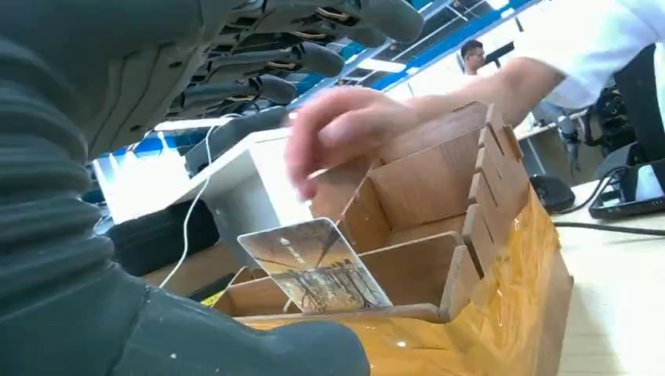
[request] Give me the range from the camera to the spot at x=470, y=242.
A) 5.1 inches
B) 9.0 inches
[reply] A) 5.1 inches
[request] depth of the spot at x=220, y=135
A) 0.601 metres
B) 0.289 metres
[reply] A) 0.601 metres
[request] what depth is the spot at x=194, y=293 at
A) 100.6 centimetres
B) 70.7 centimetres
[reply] B) 70.7 centimetres
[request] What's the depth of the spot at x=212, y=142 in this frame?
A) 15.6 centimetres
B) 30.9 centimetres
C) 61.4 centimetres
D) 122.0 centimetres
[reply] C) 61.4 centimetres
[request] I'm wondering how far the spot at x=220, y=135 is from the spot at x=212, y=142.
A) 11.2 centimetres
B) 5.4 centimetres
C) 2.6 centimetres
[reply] C) 2.6 centimetres
